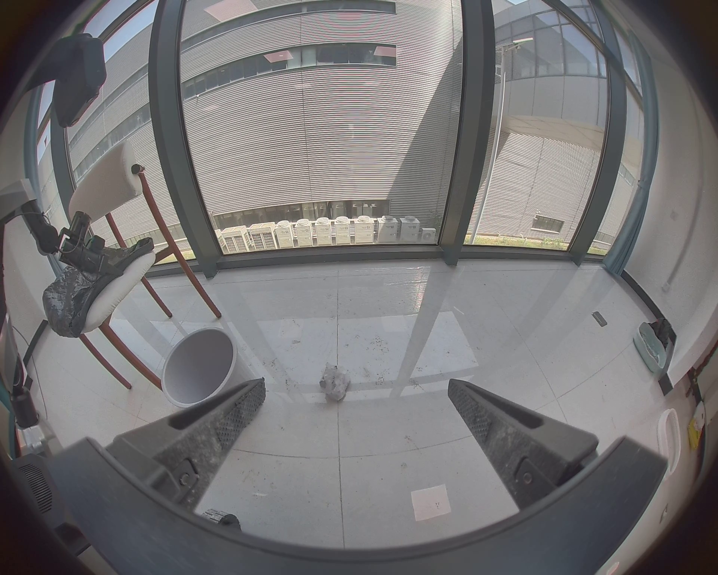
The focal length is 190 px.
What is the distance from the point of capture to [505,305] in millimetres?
736

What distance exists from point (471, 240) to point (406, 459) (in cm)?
108.6

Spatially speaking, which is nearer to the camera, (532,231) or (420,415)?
(420,415)

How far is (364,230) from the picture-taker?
96.1cm

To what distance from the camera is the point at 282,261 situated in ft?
3.18

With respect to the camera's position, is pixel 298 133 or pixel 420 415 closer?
pixel 420 415

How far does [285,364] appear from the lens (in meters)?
0.59

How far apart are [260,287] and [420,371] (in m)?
0.77

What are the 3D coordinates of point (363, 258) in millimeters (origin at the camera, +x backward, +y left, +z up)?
(-986, -25, 153)

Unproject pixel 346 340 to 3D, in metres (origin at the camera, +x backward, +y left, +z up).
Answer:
(-0.660, 0.043, -0.180)

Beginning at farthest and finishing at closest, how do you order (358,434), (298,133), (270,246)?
1. (270,246)
2. (298,133)
3. (358,434)

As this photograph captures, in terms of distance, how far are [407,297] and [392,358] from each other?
0.29 metres

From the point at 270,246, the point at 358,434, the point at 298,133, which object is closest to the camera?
the point at 358,434

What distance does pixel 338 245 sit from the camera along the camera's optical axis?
1.00 metres

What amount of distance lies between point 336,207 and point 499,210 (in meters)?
0.91

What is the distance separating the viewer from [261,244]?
0.96m

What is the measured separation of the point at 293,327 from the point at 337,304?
0.20 meters

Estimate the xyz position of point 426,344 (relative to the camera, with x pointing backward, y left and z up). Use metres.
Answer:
(-0.632, -0.235, -0.196)

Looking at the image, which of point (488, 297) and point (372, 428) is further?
point (488, 297)

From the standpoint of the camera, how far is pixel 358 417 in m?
0.47

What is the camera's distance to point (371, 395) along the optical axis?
0.52 metres

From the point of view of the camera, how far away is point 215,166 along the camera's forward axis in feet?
2.21

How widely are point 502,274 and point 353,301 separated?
0.82 meters
